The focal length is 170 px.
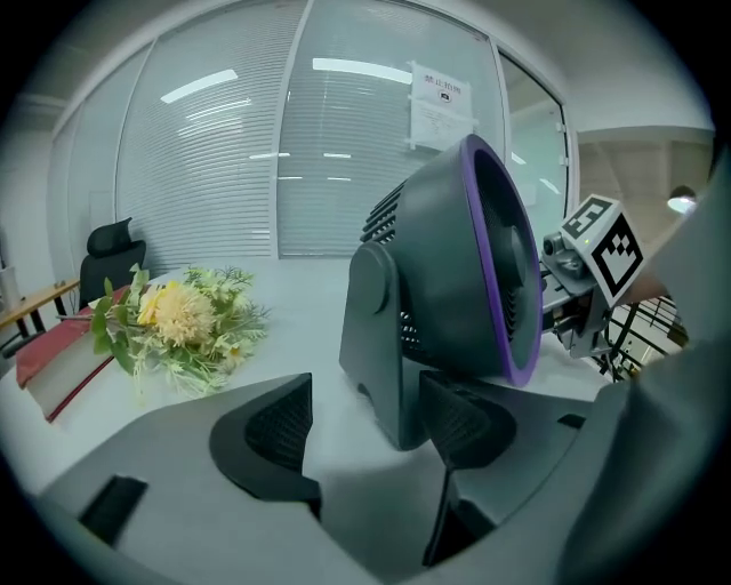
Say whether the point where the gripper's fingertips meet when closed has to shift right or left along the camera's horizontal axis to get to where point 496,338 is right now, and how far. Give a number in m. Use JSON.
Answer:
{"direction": "right", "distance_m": 0.038}

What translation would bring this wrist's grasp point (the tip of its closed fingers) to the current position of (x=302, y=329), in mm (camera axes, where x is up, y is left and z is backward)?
(5, 93, -107)

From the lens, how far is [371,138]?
560 mm

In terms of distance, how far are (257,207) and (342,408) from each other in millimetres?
752

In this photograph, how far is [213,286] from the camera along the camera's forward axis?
0.155 meters

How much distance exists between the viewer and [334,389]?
137mm

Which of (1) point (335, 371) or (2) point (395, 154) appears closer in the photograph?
(1) point (335, 371)

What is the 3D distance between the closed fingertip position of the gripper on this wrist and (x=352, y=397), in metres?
0.044

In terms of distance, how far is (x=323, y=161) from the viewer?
56.9 centimetres

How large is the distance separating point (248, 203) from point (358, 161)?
469 millimetres

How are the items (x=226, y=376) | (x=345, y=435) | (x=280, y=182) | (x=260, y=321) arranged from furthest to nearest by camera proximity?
(x=280, y=182) → (x=260, y=321) → (x=226, y=376) → (x=345, y=435)

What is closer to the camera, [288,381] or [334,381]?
[288,381]

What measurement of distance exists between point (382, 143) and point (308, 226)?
1.514 feet

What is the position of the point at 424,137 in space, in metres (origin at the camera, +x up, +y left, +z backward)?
(0.677, -0.251, -0.578)

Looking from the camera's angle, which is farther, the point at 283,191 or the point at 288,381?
the point at 283,191

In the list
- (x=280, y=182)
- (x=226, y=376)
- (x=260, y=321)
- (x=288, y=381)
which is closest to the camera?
(x=288, y=381)

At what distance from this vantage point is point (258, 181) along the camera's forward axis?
0.540m

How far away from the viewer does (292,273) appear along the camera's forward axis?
46.0 cm

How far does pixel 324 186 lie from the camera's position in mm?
607

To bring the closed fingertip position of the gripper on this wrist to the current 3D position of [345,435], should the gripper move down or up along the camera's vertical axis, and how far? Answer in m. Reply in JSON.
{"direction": "down", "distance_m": 0.045}

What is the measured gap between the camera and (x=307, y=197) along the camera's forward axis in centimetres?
60.9

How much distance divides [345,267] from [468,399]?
519 mm

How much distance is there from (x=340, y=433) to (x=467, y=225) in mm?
141

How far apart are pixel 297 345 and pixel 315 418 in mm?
93

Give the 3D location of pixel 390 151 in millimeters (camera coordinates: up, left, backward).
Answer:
(586, -97, -590)

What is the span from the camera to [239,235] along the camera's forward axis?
23.60 inches

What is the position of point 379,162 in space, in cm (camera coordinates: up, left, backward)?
(53.2, -5.4, -60.4)
